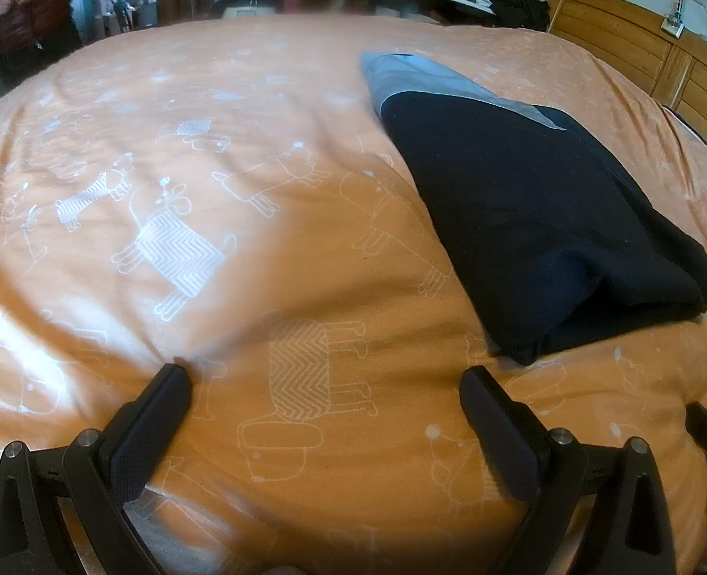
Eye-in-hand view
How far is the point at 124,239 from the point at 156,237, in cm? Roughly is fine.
About 2 cm.
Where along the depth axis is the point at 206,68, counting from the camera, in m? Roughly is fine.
About 0.31 m.
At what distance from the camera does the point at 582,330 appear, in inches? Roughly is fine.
About 4 in.
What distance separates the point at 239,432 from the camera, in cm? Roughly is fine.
About 9 cm.
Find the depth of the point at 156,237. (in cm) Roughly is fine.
About 12 cm.
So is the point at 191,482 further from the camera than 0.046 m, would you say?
Yes.
